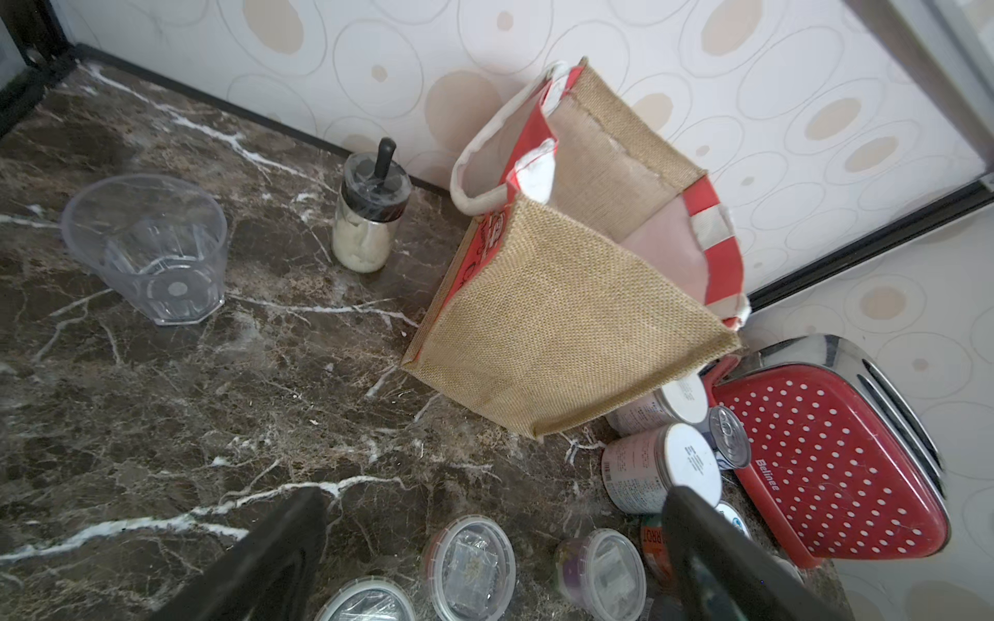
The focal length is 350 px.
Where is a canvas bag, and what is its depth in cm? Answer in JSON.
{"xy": [560, 326], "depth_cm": 27.5}
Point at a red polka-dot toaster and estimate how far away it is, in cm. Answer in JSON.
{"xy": [840, 479], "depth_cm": 44.5}
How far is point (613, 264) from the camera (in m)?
0.235
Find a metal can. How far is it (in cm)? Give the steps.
Pixel: (678, 402)
Edge pixels: (615, 429), (706, 395)
Apparent span = sqrt((706 - 615)**2 + (429 - 395)**2) = 97 px
Real span ~ 11.8 cm
Distance = focal length * real span / apparent span = 350 * 11.8 / 97 = 42.6 cm
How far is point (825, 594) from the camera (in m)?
0.535
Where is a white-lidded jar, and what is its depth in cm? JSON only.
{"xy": [664, 458], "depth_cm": 36.4}
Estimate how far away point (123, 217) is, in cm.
25.9
